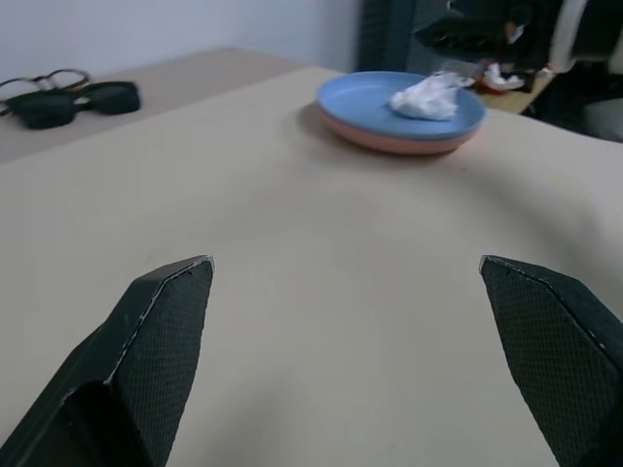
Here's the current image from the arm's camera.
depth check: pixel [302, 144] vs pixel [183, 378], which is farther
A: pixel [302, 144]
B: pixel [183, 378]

A

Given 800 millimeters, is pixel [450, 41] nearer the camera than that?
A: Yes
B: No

A

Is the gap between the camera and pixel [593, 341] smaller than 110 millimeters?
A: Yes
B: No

A

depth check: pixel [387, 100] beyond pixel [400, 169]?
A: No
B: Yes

B

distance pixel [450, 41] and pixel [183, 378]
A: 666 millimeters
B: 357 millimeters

B

